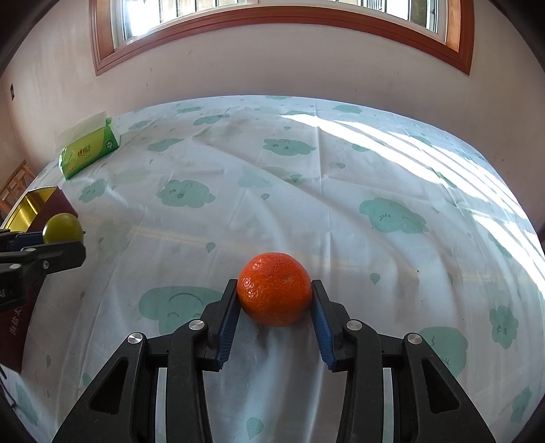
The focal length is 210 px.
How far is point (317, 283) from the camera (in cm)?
11.0
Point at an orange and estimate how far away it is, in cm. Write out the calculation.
Location: (273, 285)
Endpoints: (245, 266), (303, 313)
Span in the image = √((303 - 245)² + (313 - 266)²) = 75 px
Actual span ≈ 3.8 cm
Distance from the camera = focal length × actual span / span in the image = 210 × 3.8 / 75 = 10.6 cm
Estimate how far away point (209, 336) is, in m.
0.071
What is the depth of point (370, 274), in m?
0.131
